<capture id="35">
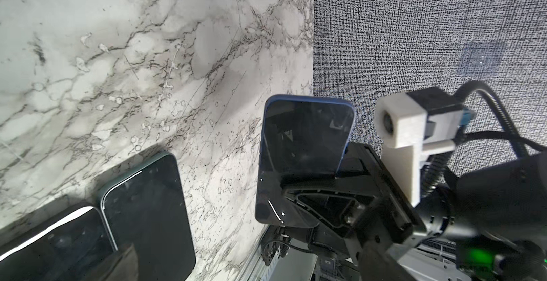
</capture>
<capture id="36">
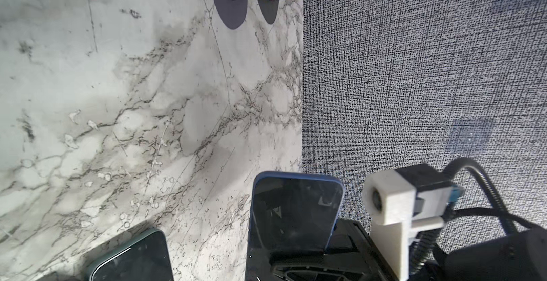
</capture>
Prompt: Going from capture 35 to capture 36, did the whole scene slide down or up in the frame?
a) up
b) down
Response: b) down

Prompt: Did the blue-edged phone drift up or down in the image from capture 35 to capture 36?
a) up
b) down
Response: b) down

